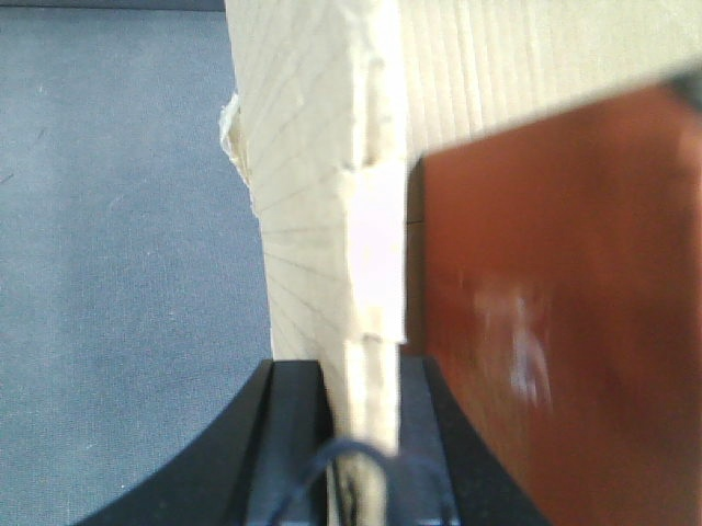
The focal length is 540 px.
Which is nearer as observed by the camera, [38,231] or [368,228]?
[368,228]

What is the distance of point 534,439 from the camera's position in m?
0.151

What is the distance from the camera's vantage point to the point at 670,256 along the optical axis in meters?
0.101

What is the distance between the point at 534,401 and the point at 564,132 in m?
0.072

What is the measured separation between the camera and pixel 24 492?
0.407 m

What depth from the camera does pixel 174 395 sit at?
46.9 cm

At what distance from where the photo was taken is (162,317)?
0.505 m

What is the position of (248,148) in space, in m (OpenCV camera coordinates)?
(-0.035, -0.035, 0.211)

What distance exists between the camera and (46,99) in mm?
571

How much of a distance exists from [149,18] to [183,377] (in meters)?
0.410

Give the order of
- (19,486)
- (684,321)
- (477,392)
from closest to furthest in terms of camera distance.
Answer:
(684,321)
(477,392)
(19,486)

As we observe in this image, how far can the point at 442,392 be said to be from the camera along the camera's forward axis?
92 mm

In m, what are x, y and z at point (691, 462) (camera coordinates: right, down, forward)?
(0.065, 0.042, 0.101)

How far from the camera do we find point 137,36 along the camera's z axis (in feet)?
2.041

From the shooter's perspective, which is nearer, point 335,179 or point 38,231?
point 335,179

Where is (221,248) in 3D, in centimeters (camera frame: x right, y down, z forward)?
(-11.6, 1.0, 53.3)

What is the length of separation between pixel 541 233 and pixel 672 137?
0.044 meters

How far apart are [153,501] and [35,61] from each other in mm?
635

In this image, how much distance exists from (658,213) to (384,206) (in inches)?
2.25

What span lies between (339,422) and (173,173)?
0.522 meters

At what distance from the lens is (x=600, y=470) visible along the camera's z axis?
12.7 centimetres

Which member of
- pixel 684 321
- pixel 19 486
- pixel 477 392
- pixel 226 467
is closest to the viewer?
pixel 226 467
